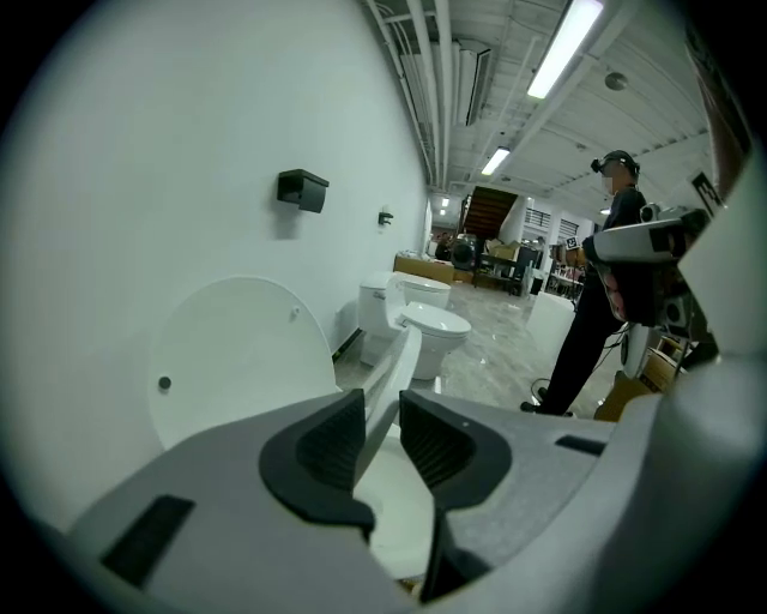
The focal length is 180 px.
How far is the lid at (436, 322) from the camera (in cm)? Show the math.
Real size: about 42.2 cm
Endpoints: (402, 311), (468, 333)
Apparent size = sqrt((468 - 402)^2 + (333 - 311)^2) = 70 px
Depth = focal length * real size / apparent size = 180 * 42.2 / 70 = 108.5 cm
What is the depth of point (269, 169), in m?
0.431
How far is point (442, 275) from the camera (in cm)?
212.6
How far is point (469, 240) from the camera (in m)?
4.141
